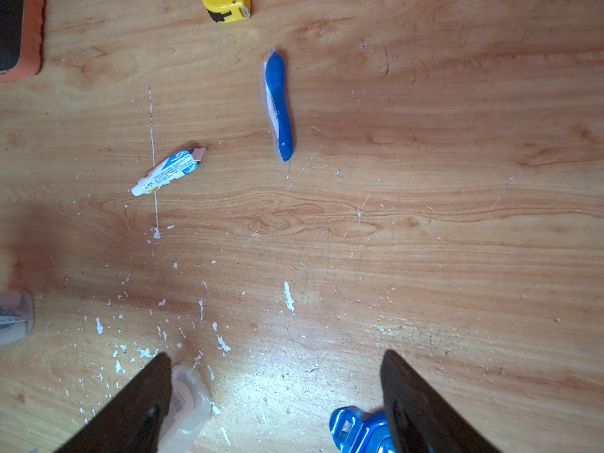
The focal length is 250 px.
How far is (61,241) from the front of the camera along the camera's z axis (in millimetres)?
300

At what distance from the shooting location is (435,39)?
0.26 m

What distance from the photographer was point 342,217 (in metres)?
0.26

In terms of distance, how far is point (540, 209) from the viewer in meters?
0.24

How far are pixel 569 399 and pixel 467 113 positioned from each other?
0.24 meters

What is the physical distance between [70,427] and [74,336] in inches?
4.08

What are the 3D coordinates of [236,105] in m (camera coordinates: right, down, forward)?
(-0.074, -0.126, 0.276)

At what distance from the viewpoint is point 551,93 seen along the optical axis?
0.797 ft

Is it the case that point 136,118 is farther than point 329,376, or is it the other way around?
point 136,118

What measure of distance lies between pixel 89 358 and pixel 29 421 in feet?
0.41

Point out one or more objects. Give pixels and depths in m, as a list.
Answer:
- white-blue toothpaste tube (169, 171): 0.267 m

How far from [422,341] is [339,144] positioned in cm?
19.2

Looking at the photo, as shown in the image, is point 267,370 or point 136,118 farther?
point 136,118

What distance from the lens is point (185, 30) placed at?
0.939 feet

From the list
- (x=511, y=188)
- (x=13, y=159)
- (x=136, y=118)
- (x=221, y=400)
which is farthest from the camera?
(x=13, y=159)

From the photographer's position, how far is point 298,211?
0.870 ft

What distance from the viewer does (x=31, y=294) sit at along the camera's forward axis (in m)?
0.30

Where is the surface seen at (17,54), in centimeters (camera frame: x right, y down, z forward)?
(-37.0, -20.9, 28.9)
